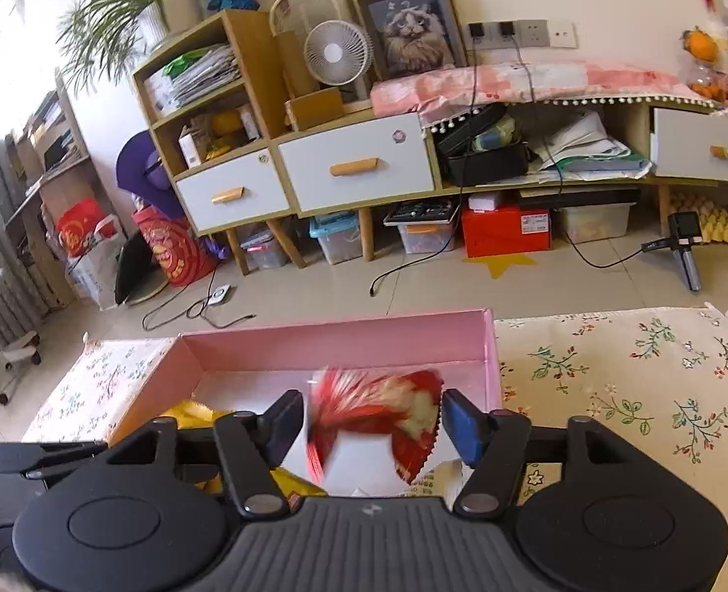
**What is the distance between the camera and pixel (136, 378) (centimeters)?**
33.3 centimeters

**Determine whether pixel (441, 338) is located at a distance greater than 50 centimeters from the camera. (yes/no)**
No

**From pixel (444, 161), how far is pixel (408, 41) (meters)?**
0.399 meters

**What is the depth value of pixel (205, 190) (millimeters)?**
984 millimeters

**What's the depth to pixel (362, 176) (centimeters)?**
85.9 centimeters

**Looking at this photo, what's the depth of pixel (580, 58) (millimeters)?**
738 millimeters

